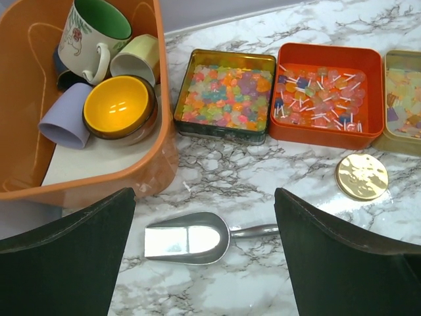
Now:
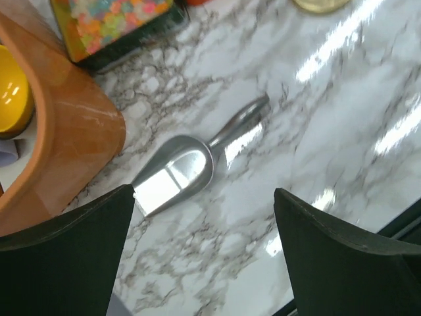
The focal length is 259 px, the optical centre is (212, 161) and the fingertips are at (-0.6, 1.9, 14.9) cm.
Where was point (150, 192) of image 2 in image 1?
[161, 239]
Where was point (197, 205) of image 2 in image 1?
[188, 273]
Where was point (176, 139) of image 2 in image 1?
[209, 214]
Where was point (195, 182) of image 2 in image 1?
[201, 254]
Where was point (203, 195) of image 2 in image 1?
[199, 268]
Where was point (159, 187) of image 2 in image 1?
[170, 240]
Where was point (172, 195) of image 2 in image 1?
[176, 253]
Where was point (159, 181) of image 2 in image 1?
[173, 235]
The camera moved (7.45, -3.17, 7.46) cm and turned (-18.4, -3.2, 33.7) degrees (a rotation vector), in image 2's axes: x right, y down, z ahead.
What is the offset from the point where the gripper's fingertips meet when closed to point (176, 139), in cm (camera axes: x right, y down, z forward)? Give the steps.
In image 1: (209, 214)
Lens distortion: small
With the camera's turn undone = (209, 214) rotated by (18.4, 3.2, -33.7) degrees = (229, 123)
Shift in x = 229 - 176 = 53 px
Pixels from centre = 229 - 212 = 17 px
Depth = (focal length * move right - pixels from centre * move ahead) / shift = (259 * 7.45 - 17 * 7.46) / 53 = (1929.55 - 126.82) / 53 = 1802.73 / 53 = 34.0 cm
Right of the camera = (x - centre x) * depth / focal length = (176 - 212) * 34.0 / 259 = -4.7 cm
Down from the camera = (y - centre y) * depth / focal length = (139 - 161) * 34.0 / 259 = -2.9 cm
Offset = (right, down, depth) - fingertips = (-4.7, -2.9, 34.0) - (-0.6, 1.9, 14.9) = (-4.1, -4.8, 19.1) cm
Between the fingers? no
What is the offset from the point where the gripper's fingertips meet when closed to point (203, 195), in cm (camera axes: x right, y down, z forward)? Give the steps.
In image 1: (199, 268)
Lens distortion: small
With the camera's turn undone = (199, 268) rotated by (18.4, 3.2, -33.7) degrees = (248, 170)
Shift in x = 248 - 203 = 45 px
Pixels from centre = 248 - 212 = 36 px
Depth = (focal length * move right - pixels from centre * move ahead) / shift = (259 * 7.45 - 36 * 7.46) / 45 = (1929.55 - 268.56) / 45 = 1660.99 / 45 = 36.9 cm
Right of the camera = (x - centre x) * depth / focal length = (203 - 212) * 36.9 / 259 = -1.3 cm
Down from the camera = (y - centre y) * depth / focal length = (195 - 161) * 36.9 / 259 = 4.8 cm
Offset = (right, down, depth) - fingertips = (-1.3, 4.8, 36.9) - (-0.6, 1.9, 14.9) = (-0.7, 2.9, 22.0) cm
Between the fingers? no
